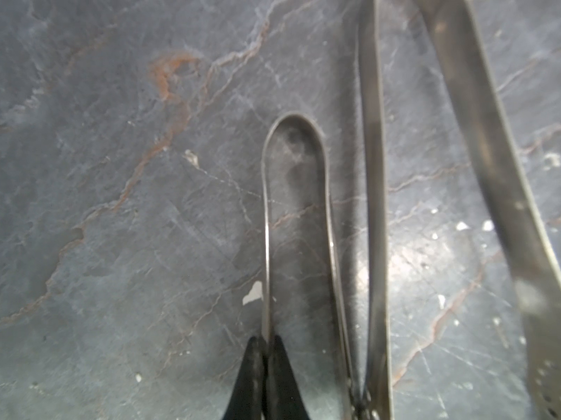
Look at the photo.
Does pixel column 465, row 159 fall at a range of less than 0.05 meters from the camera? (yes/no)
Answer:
No.
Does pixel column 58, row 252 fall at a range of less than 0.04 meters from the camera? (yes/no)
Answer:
No.
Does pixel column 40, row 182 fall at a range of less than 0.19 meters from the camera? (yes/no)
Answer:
Yes.
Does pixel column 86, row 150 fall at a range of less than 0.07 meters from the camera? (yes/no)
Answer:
No.
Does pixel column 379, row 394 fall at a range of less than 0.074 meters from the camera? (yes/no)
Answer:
No.
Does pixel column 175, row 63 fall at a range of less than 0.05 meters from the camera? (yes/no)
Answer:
No.
